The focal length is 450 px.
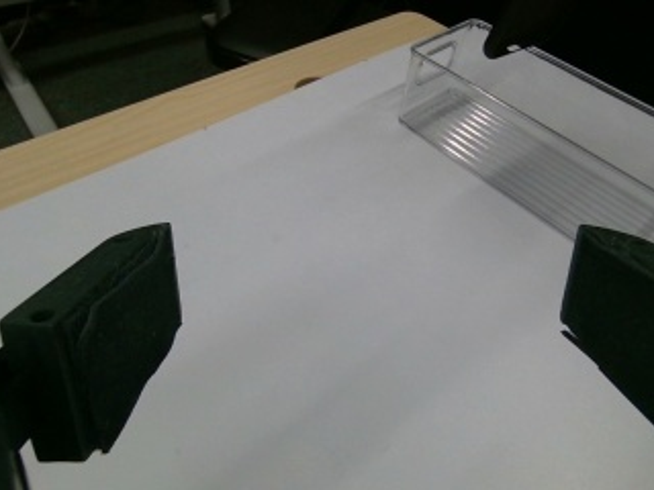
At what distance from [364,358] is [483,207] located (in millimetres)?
172

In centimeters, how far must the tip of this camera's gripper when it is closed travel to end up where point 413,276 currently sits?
21.3

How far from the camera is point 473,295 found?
310mm

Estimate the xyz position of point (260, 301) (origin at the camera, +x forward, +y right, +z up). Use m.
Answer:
(0.298, -0.044, -0.038)

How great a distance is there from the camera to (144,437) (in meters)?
0.241

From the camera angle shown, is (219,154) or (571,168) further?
(219,154)

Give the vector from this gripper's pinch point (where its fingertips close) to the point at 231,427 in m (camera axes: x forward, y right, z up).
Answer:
(0.136, -0.066, -0.099)

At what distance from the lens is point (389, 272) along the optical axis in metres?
0.318

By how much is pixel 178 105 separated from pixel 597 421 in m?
0.447

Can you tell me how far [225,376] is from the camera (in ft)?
0.868

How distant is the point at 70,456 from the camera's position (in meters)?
0.067

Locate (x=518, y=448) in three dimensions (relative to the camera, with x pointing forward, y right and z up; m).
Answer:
(0.247, 0.109, -0.116)

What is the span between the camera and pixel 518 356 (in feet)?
0.927

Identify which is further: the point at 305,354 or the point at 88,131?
the point at 88,131

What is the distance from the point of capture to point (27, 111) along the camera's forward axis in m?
1.361

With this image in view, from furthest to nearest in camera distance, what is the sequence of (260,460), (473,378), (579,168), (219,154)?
1. (219,154)
2. (579,168)
3. (473,378)
4. (260,460)

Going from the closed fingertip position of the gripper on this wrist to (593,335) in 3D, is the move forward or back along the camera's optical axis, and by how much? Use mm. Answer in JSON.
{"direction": "back", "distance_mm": 25}

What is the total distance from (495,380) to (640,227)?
15.6cm

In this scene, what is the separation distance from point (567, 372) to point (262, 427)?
193 mm

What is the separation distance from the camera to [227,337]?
280 millimetres

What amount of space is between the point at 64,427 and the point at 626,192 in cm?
34.2

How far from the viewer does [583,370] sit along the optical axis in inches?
10.96

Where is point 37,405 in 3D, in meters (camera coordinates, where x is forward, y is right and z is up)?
(0.064, -0.041, -0.023)

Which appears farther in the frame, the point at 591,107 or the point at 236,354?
the point at 591,107

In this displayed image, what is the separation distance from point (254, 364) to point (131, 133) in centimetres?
27.6

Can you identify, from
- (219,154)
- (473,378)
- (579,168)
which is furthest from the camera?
(219,154)

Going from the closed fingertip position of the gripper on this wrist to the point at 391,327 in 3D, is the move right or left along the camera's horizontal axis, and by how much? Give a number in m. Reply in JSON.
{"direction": "right", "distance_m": 0.029}
